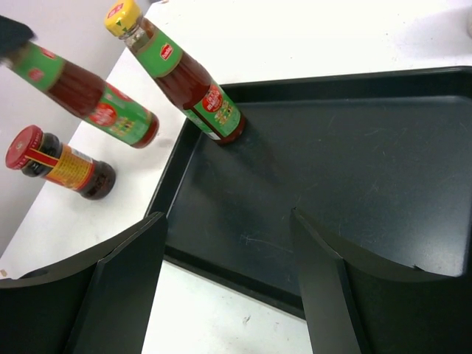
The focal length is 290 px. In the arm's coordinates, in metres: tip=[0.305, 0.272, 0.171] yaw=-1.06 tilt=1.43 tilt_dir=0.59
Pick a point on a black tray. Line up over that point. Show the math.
Black tray: at (367, 151)
Spot straight below the gripper: (315, 274)
Offset right in the picture ≈ 0.069 m
Offset up in the picture ≈ 0.107 m
Picture right, in the arm's axes = (cos(yaw), sin(yaw)) = (cos(-1.06), sin(-1.06)) = (0.489, -0.872)
Picture up, in the arm's axes = (-sin(yaw), cos(yaw)) = (0.872, 0.489)
Move = offset right · picture right + offset up · picture up = 0.069 · (0.489, -0.872) + 0.107 · (0.872, 0.489) = (0.127, -0.008) m
Goal = tip + move = (0.305, 0.272) + (0.127, -0.008) = (0.432, 0.264) m
Distance to move = √(0.127² + (-0.008)²) = 0.127 m
Lined up already (within 0.02 m)? 0.127 ≥ 0.02, so no
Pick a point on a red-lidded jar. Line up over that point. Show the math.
Red-lidded jar: at (37, 153)
Spot straight below the gripper: (315, 274)
Offset right in the picture ≈ -0.306 m
Offset up in the picture ≈ 0.166 m
Picture right, in the arm's axes = (cos(yaw), sin(yaw)) = (cos(-1.06), sin(-1.06)) = (0.489, -0.872)
Picture up, in the arm's axes = (-sin(yaw), cos(yaw)) = (0.872, 0.489)
Move = offset right · picture right + offset up · picture up = -0.306 · (0.489, -0.872) + 0.166 · (0.872, 0.489) = (-0.005, 0.348) m
Goal = tip + move = (0.305, 0.272) + (-0.005, 0.348) = (0.300, 0.620) m
Distance to move = √((-0.005)² + 0.348²) = 0.348 m
Lined up already (within 0.02 m)? 0.348 ≥ 0.02, so no
